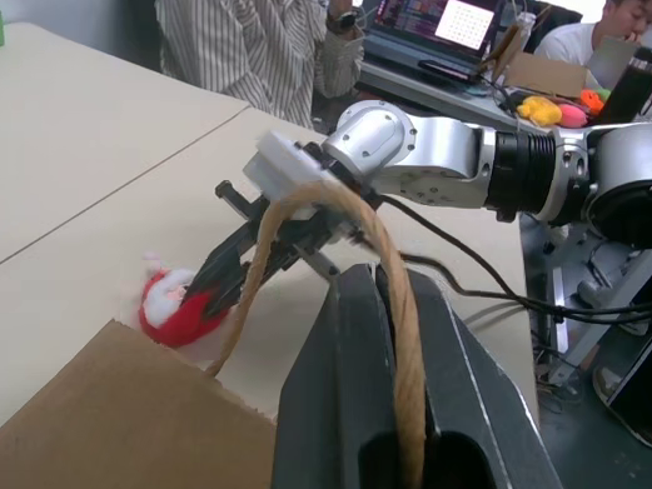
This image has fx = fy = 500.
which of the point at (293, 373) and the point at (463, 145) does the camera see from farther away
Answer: point at (463, 145)
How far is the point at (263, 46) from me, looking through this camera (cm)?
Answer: 107.7
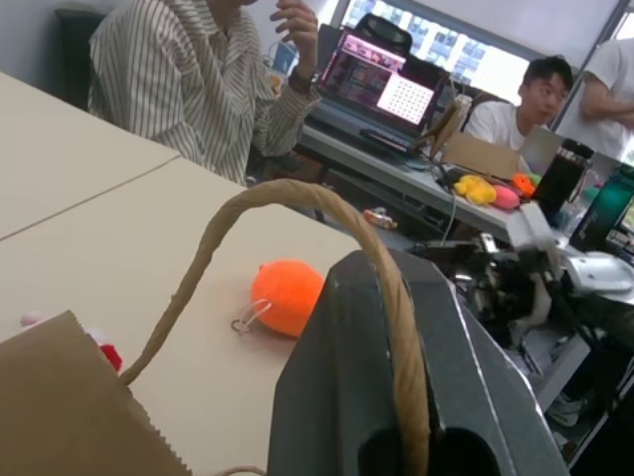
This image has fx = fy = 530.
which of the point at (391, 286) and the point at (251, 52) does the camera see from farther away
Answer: point at (251, 52)
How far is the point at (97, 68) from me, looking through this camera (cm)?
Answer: 102.9
